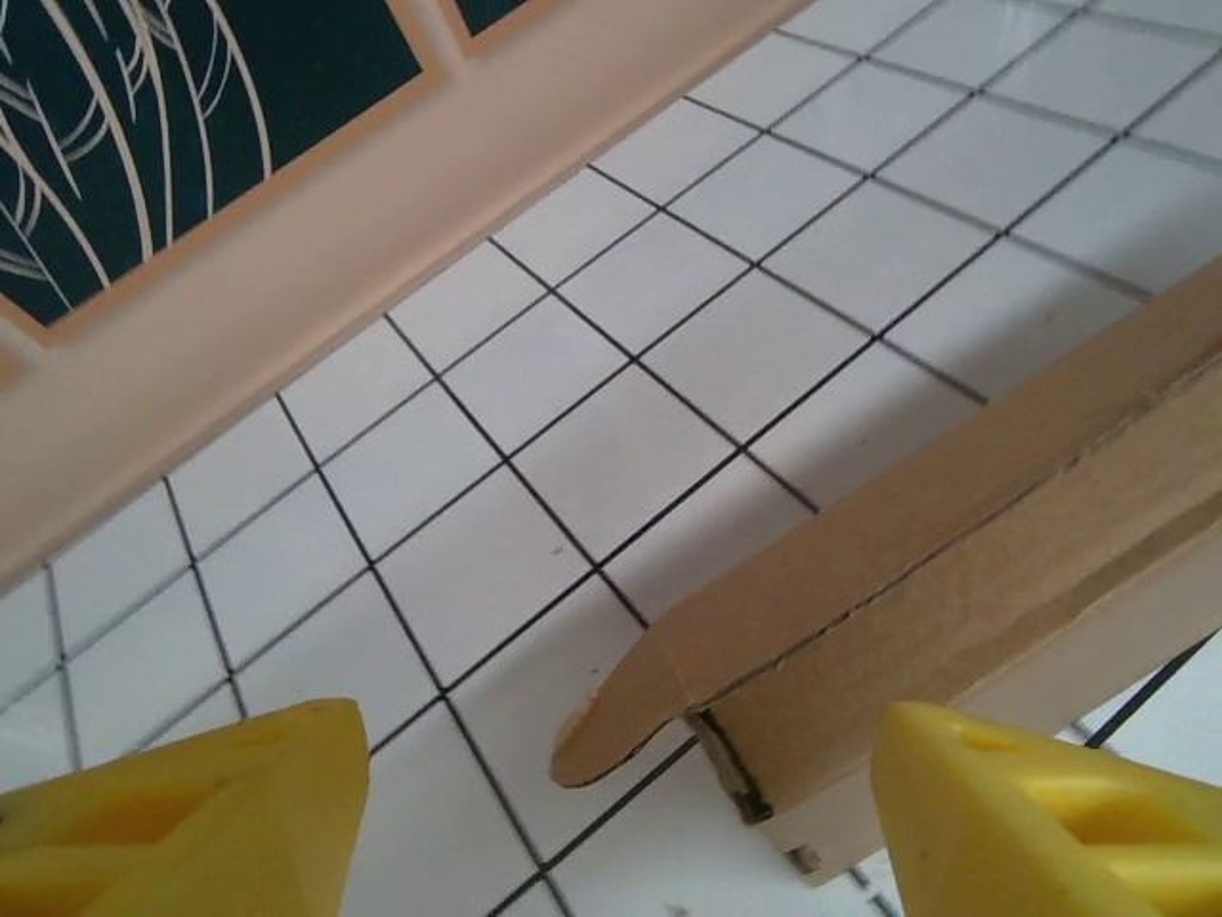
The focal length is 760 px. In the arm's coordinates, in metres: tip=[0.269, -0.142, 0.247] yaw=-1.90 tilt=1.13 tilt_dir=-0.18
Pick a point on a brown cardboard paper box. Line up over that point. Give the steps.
Brown cardboard paper box: at (1033, 562)
Where the gripper would land: below the image
Error right in the image ≈ 0.071 m
Error up in the image ≈ 0.050 m
Image right, in the arm's axes = (cos(yaw), sin(yaw)) = (cos(-1.90), sin(-1.90)) = (-0.323, -0.946)
Image up, in the arm's axes = (-sin(yaw), cos(yaw)) = (0.946, -0.323)
Move = error right * image right + error up * image up = 0.071 * (-0.323, -0.946) + 0.050 * (0.946, -0.323) = (0.024, -0.083) m
Target = tip + move = (0.269, -0.142) + (0.024, -0.083) = (0.293, -0.225) m
Length of the move = sqrt(0.024^2 + (-0.083)^2) = 0.086 m
Lined up before moving (within 0.02 m)? 0.086 >= 0.02, so no
